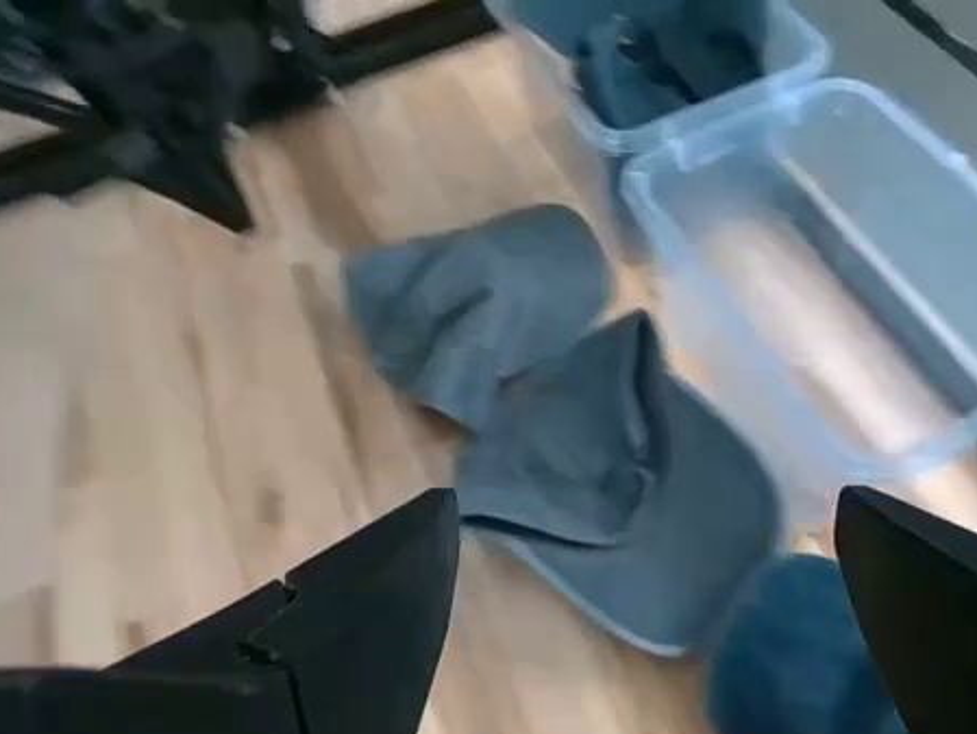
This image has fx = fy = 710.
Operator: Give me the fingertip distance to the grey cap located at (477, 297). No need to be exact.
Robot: 0.43 m
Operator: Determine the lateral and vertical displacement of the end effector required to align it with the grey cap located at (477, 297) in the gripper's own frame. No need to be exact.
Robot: left 0.10 m; down 0.06 m
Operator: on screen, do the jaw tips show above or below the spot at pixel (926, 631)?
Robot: above
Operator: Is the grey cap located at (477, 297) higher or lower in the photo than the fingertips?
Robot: higher
